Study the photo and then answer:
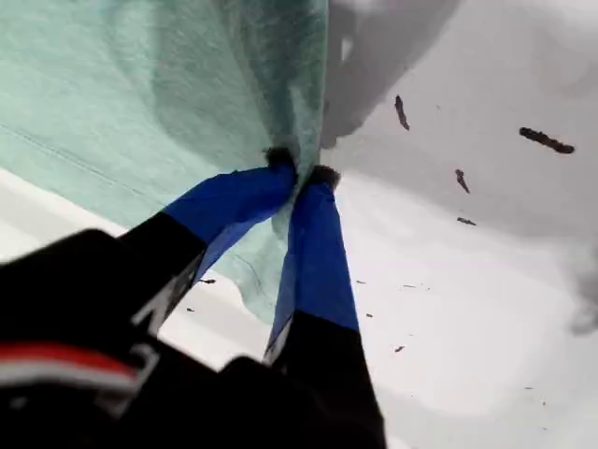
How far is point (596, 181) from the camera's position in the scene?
0.431 feet

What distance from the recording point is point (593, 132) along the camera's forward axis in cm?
12.4
